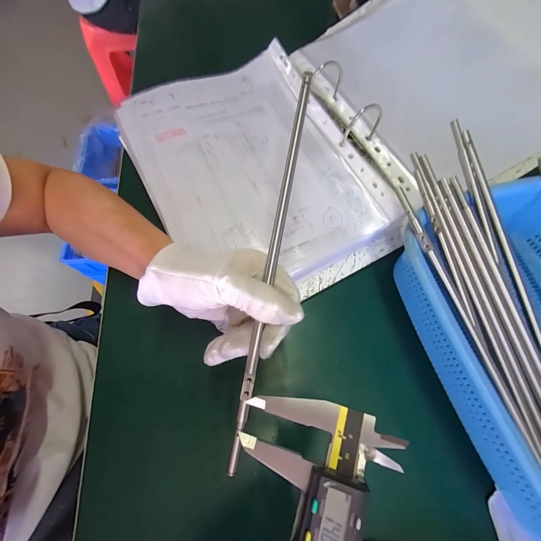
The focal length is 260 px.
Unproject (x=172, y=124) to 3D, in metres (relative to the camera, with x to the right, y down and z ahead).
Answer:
(-0.121, -0.180, 0.316)

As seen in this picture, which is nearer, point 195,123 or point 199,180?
point 199,180

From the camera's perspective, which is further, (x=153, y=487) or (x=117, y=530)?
(x=153, y=487)

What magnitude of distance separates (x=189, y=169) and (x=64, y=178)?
0.393 ft

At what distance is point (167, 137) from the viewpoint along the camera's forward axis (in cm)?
31.0

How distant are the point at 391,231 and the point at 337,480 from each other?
250mm

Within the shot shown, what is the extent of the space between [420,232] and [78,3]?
112.3cm

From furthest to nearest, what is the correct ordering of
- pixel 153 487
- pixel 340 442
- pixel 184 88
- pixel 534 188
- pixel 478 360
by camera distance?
1. pixel 184 88
2. pixel 153 487
3. pixel 534 188
4. pixel 478 360
5. pixel 340 442

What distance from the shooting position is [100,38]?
2.737ft

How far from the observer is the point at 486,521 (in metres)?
0.199

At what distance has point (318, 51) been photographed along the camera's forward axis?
37.4cm

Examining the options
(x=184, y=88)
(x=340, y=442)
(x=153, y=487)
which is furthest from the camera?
(x=184, y=88)

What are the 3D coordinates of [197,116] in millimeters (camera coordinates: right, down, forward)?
(-94, -197, 328)

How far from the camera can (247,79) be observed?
13.79 inches

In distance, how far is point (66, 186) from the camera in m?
0.245

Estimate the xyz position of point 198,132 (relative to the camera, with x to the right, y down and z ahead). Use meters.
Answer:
(-0.089, -0.171, 0.318)

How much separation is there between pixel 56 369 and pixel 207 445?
197 mm

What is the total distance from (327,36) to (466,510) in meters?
0.576

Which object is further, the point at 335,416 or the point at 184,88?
the point at 184,88

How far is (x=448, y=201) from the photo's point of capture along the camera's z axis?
22.1cm

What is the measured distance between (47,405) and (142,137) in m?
0.309

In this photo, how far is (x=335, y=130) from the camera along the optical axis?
0.312 metres

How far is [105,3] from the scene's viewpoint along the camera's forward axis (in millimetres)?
716
